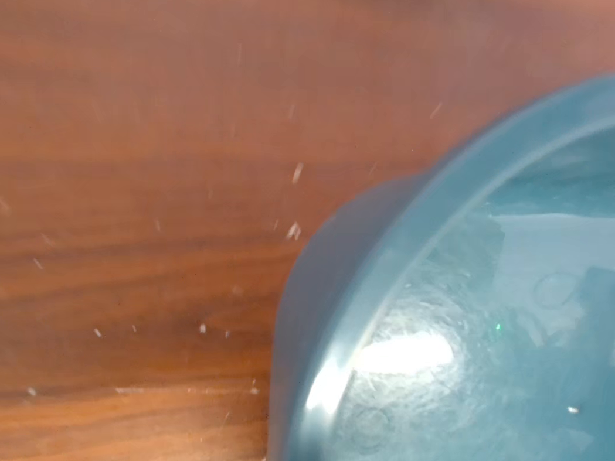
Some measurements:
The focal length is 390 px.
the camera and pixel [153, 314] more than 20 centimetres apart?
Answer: no
